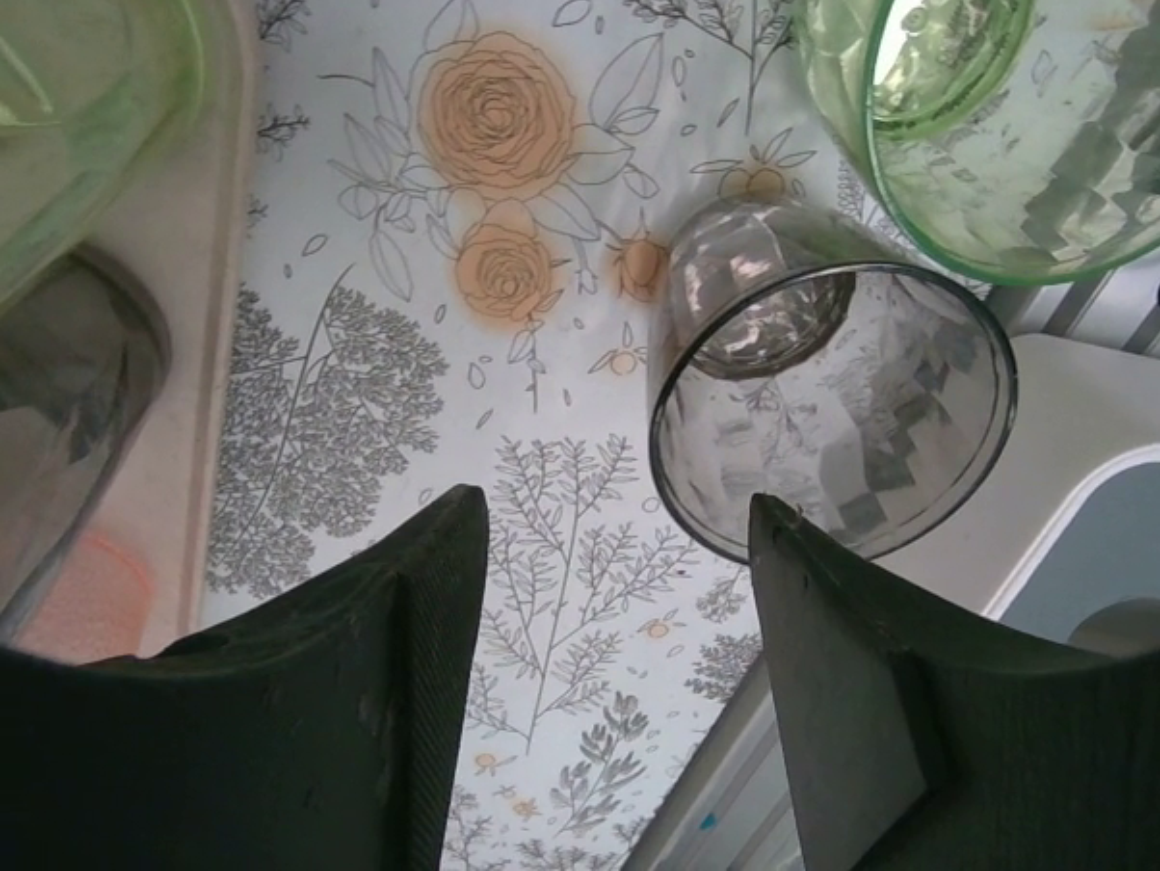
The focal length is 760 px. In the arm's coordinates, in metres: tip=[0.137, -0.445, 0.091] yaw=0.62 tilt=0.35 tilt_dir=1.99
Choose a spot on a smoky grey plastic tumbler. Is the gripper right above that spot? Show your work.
Smoky grey plastic tumbler: pixel (56, 409)
Going straight down, the gripper lands at: (597, 334)
Gap right in the picture ≈ -0.116 m
Gap up in the picture ≈ 0.014 m (measured parallel to the ground, though from here the point appears below the landing spot)
Picture right, in the arm's axes = (cos(yaw), sin(yaw)) = (cos(0.62), sin(0.62)) = (0.814, 0.581)
Picture up, in the arm's axes = (-sin(yaw), cos(yaw)) = (-0.581, 0.814)
Move = gap right × picture right + gap up × picture up = -0.116 × (0.814, 0.581) + 0.014 × (-0.581, 0.814) = (-0.103, -0.056) m
Goal = tip + move = (0.137, -0.445) + (-0.103, -0.056) = (0.034, -0.501) m
Distance to move = √((-0.103)² + (-0.056)²) = 0.117 m
Lined up (within 0.02 m)? 0.117 ≥ 0.02, so no
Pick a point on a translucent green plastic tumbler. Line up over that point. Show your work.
Translucent green plastic tumbler: pixel (1043, 139)
Going straight down, the gripper lands at: (597, 334)
Gap right in the picture ≈ 0.108 m
Gap up in the picture ≈ 0.055 m
Picture right, in the arm's axes = (cos(yaw), sin(yaw)) = (cos(0.62), sin(0.62)) = (0.814, 0.581)
Picture up, in the arm's axes = (-sin(yaw), cos(yaw)) = (-0.581, 0.814)
Move = gap right × picture right + gap up × picture up = 0.108 × (0.814, 0.581) + 0.055 × (-0.581, 0.814) = (0.056, 0.108) m
Goal = tip + move = (0.137, -0.445) + (0.056, 0.108) = (0.193, -0.337) m
Distance to move = √(0.056² + 0.108²) = 0.122 m
Lined up already (within 0.02 m)? 0.122 ≥ 0.02, so no
